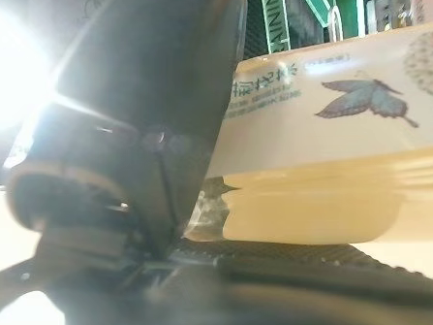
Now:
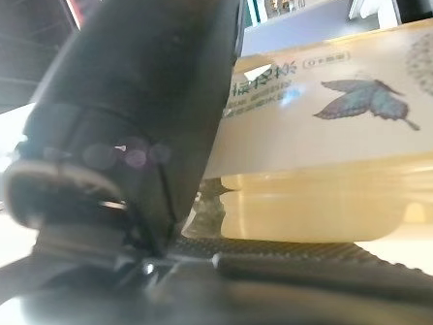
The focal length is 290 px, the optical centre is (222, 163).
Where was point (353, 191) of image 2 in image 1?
moved
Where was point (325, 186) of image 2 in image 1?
moved
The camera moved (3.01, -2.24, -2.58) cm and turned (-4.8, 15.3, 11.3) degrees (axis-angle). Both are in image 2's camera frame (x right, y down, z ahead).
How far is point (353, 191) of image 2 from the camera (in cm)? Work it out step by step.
Same point in image 1: it moved, so can't triangulate
Depth ≈ 7.8 cm
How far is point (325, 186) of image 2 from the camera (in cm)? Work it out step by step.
Same point in image 1: it moved, so can't triangulate
Depth ≈ 7.9 cm
